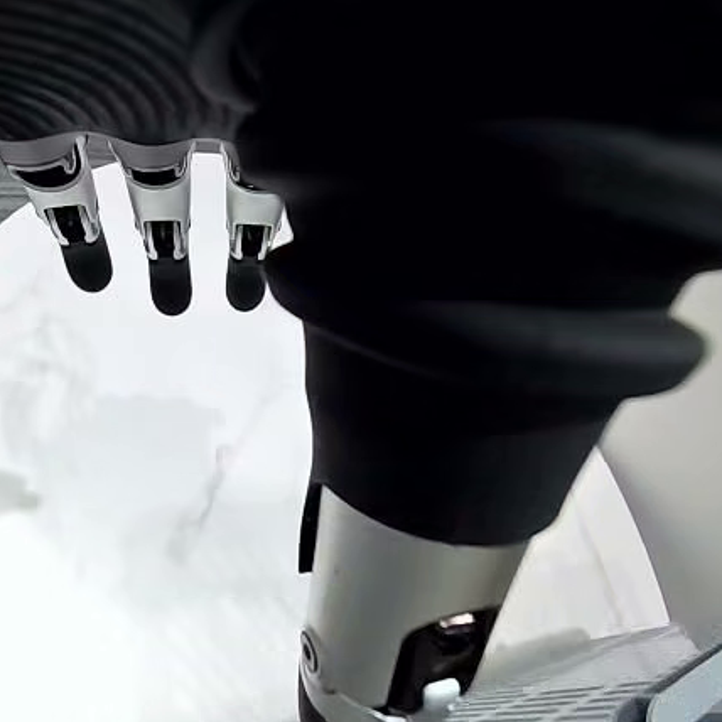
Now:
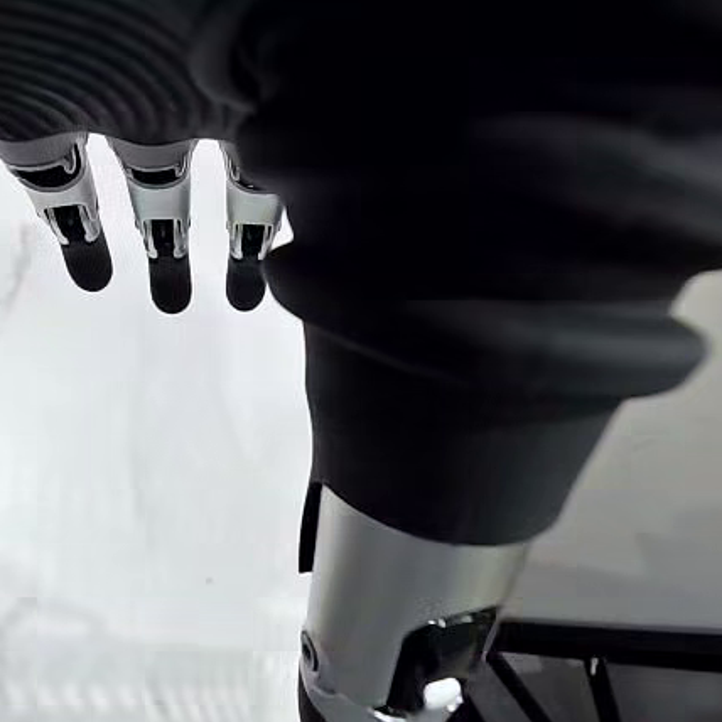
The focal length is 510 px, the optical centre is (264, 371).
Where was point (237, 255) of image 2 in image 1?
on the gripper
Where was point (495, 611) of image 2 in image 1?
on the gripper
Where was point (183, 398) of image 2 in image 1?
hidden
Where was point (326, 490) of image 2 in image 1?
on the gripper
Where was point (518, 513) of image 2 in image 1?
on the gripper
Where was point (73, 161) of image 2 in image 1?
on the gripper
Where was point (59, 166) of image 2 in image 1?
on the gripper
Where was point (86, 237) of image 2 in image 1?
on the gripper
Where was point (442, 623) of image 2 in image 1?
on the gripper
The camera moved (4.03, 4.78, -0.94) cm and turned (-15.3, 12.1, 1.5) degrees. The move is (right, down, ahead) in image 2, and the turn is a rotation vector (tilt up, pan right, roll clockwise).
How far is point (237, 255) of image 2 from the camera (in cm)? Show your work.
Match in image 1: it moves with the camera, so can't triangulate
Depth by eye ≈ 17.2 cm
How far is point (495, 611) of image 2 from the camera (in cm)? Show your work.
Match in image 1: it moves with the camera, so can't triangulate
Depth by eye ≈ 7.4 cm
